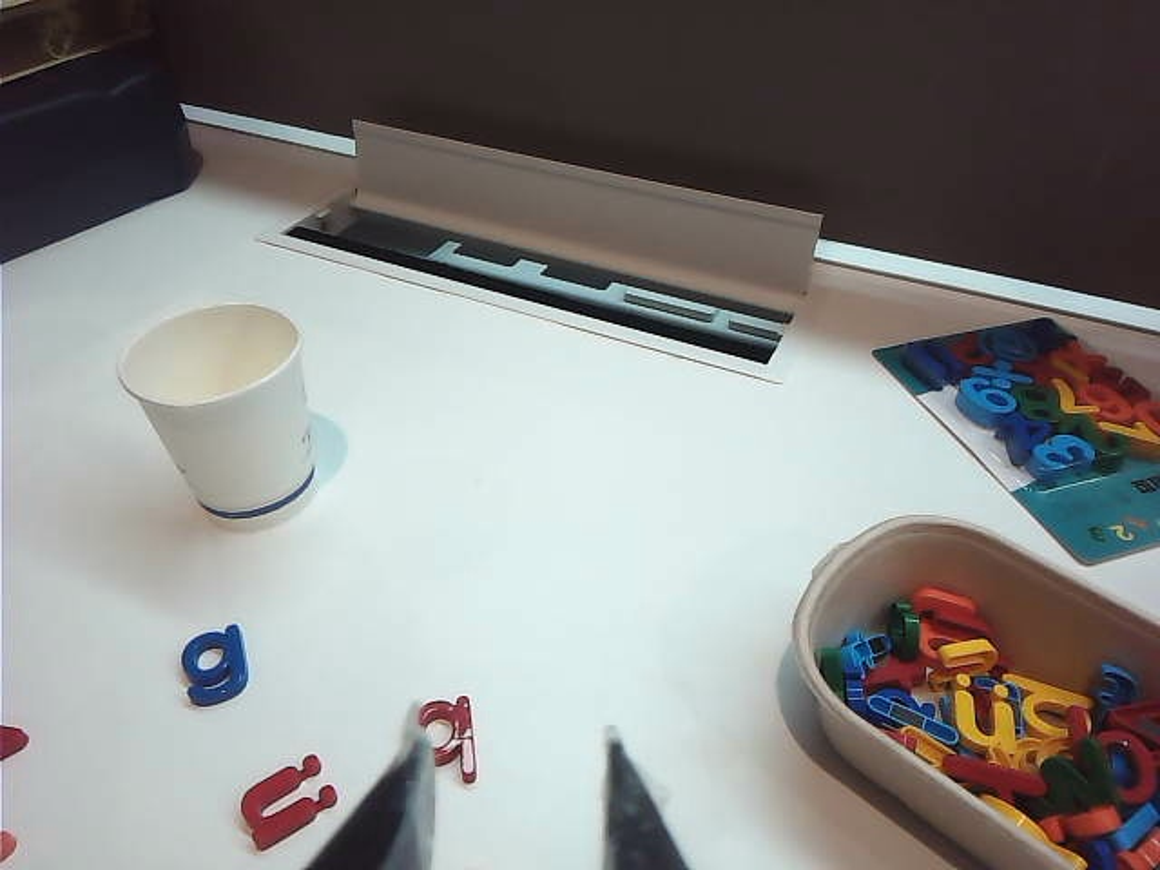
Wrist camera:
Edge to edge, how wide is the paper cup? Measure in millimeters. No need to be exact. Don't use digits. Sixty-three millimetres.
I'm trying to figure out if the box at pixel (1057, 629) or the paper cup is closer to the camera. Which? The box.
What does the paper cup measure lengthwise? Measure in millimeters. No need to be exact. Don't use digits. One hundred millimetres.
